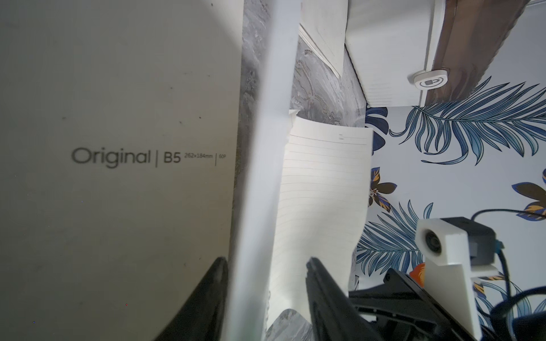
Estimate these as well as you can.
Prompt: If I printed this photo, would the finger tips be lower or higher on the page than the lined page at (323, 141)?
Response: lower

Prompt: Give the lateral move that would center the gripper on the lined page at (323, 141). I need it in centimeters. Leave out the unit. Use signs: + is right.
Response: 6.1

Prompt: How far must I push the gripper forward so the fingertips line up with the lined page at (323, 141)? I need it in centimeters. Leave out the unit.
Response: 14.2

